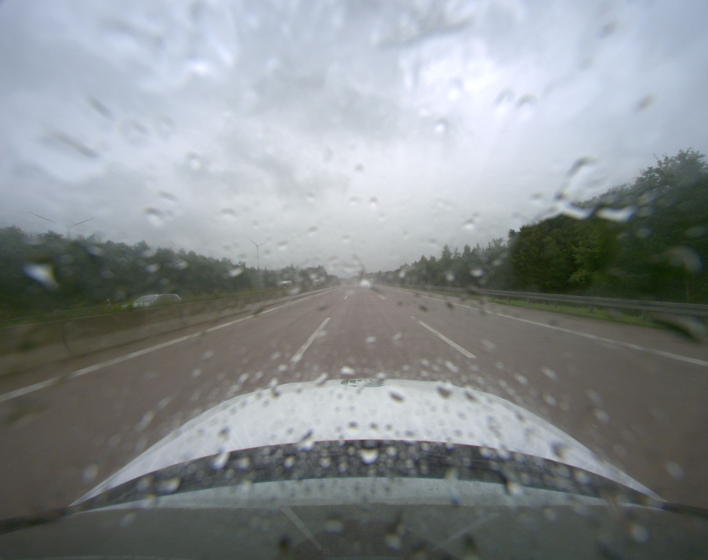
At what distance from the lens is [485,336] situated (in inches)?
278

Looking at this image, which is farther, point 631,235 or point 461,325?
point 631,235

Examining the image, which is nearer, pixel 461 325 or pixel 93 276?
pixel 461 325

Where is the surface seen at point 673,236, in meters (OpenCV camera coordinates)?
(22.86, -3.00, 19.25)

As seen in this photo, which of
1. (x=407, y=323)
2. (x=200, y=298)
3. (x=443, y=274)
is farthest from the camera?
(x=443, y=274)

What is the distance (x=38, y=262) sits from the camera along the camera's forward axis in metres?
43.8

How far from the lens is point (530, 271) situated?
3726 cm

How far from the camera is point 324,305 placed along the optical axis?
652 inches

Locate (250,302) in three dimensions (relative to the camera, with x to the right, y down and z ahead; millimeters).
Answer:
(-6050, 1300, 14700)

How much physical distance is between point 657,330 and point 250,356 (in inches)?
430

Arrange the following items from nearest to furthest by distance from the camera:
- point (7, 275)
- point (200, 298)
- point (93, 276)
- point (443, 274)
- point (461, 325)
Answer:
point (461, 325) < point (200, 298) < point (7, 275) < point (93, 276) < point (443, 274)

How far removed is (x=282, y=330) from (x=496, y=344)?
608 centimetres

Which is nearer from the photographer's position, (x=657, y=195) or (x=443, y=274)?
(x=657, y=195)

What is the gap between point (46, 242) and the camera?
50.6 meters

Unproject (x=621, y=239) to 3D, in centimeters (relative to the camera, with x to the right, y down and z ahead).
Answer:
(2373, -351, 2391)

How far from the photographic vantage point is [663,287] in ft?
78.7

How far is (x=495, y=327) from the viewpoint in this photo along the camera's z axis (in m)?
8.18

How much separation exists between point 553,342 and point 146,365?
8648 mm

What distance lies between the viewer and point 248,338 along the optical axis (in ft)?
23.8

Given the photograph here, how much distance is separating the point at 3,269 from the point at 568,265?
78640mm

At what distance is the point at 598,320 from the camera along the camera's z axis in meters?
9.73

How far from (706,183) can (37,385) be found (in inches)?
1303

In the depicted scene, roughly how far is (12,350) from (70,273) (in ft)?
207
